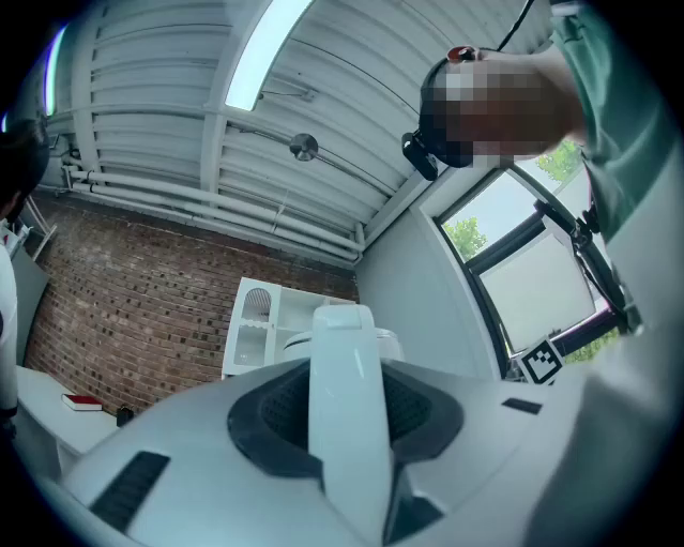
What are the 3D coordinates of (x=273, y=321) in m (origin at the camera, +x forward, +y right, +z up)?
(1.045, -0.475, -0.335)

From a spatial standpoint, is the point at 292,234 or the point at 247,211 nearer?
the point at 247,211

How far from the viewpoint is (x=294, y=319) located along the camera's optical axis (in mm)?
1392

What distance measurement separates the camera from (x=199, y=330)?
99.3 centimetres

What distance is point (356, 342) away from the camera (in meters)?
0.10

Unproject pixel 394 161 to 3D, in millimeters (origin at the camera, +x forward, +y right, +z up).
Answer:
(1427, 541, 1161)

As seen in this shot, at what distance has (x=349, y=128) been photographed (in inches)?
46.20

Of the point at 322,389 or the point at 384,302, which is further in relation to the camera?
the point at 384,302

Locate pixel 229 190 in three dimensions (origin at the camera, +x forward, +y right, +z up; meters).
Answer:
(1.481, -1.263, 0.944)

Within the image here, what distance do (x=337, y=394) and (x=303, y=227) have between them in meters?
1.61

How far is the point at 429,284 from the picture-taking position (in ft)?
4.15

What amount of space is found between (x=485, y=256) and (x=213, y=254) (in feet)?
8.22

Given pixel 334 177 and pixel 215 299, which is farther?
pixel 334 177

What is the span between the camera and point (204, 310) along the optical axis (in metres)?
1.09

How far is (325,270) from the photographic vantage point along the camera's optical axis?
2.03 meters

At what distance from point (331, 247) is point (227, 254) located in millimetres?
1123

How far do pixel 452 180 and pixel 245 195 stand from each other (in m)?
2.18

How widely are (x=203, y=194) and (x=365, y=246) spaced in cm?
186.3

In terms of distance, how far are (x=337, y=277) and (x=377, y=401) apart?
200.1 centimetres

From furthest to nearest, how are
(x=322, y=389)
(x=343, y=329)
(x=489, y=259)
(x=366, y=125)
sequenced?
(x=366, y=125), (x=489, y=259), (x=343, y=329), (x=322, y=389)

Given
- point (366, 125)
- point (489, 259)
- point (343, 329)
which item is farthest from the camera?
point (366, 125)

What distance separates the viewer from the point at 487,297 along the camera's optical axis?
3.299 ft

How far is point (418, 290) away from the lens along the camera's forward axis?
1.35 meters
